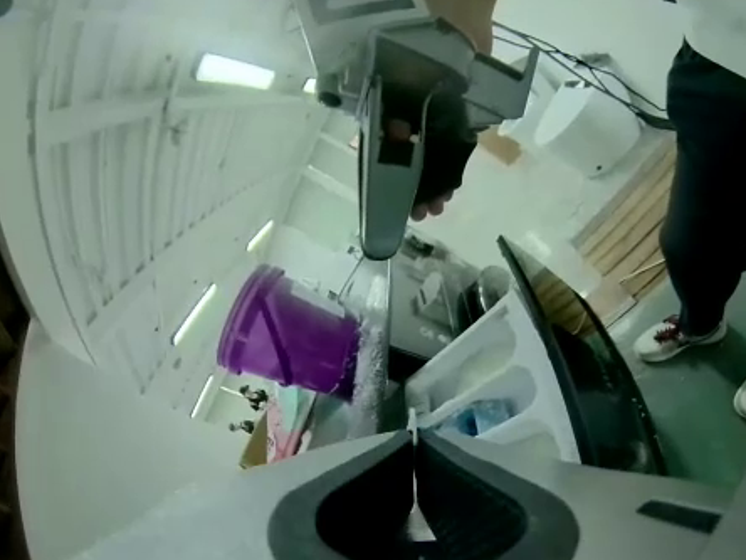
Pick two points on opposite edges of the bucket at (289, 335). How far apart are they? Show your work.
True size ≈ 13.5 cm
Opposite edges: (282, 384), (304, 287)
Size in the image = sqrt((304 - 282)^2 + (384 - 287)^2) = 99 px
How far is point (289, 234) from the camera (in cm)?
542.2
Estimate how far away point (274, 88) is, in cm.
232.6
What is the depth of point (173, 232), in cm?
219.7
